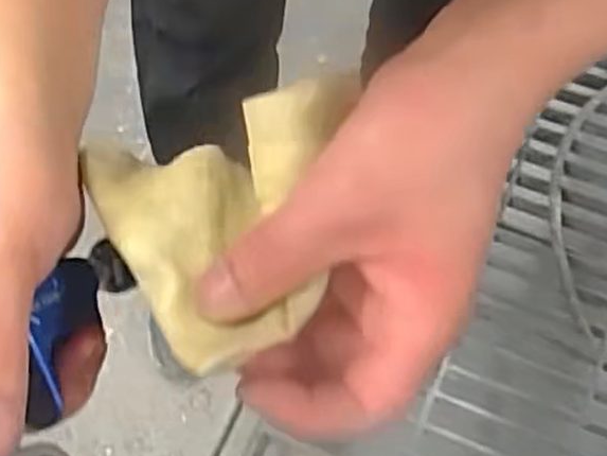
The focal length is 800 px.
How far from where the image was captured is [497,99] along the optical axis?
0.255 metres

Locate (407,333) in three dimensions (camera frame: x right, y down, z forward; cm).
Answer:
(3.3, 3.3, 25.6)

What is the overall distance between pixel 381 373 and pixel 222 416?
773 mm

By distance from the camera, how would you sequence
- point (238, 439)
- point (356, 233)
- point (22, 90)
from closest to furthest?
point (356, 233) → point (22, 90) → point (238, 439)

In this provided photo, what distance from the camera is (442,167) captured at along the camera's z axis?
0.247 metres

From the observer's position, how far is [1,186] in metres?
0.247

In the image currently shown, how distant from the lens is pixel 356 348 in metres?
0.279

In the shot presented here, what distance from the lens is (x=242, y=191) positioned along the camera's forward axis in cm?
31.6

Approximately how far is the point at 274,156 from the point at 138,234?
0.184 feet

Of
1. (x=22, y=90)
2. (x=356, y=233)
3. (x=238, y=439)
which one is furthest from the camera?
(x=238, y=439)

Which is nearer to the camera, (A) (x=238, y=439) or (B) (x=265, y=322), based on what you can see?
(B) (x=265, y=322)

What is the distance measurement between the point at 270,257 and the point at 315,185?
0.026 metres

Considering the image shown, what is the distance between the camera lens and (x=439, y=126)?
24.7 centimetres

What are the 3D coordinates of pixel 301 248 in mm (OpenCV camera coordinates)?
(-1, 6, 248)

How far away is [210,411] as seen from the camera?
39.21 inches

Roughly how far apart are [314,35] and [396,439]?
634 millimetres

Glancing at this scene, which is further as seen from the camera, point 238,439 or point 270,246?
point 238,439

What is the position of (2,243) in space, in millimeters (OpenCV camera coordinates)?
(-90, 5, 235)

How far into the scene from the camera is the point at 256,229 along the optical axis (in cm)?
25.3

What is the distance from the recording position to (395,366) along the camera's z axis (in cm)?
25.8

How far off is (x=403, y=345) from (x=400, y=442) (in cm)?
81.0

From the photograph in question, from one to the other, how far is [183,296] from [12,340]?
5.7 centimetres

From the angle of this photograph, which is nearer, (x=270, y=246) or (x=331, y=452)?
(x=270, y=246)
